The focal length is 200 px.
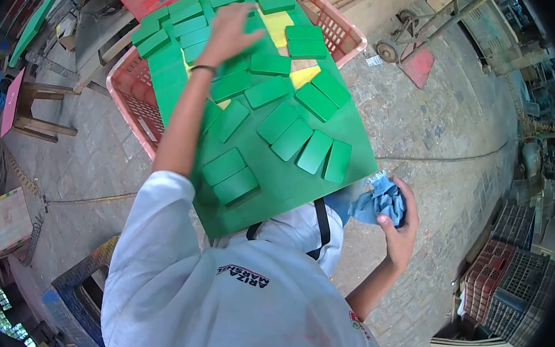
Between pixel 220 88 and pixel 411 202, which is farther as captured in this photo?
pixel 220 88

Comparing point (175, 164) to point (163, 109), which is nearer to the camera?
point (175, 164)

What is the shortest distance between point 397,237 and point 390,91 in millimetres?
815

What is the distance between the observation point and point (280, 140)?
15.29 inches

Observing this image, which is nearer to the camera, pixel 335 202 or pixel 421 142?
pixel 335 202

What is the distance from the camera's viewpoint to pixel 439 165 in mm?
849

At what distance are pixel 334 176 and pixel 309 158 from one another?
0.202 ft

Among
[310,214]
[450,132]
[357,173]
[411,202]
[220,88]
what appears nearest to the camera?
[411,202]

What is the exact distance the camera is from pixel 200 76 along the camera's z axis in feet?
0.899

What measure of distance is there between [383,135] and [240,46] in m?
0.757

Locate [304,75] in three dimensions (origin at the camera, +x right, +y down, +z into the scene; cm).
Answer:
(5.9, -20.7, 39.7)

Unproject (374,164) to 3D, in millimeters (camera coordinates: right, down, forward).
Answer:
(217, -21, 421)

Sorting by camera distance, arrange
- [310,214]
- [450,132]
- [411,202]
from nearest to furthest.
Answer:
[411,202] → [310,214] → [450,132]

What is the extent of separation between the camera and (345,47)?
0.478 meters

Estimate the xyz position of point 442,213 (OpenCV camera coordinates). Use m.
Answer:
(0.955, 0.227, 0.870)

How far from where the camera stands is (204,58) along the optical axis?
273 mm

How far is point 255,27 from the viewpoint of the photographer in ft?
1.241

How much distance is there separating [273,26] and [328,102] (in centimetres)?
22.6

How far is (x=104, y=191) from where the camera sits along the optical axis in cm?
71.4

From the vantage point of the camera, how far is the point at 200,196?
391mm

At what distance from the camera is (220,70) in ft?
1.178

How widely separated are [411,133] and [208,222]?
952 millimetres

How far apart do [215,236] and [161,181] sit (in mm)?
203
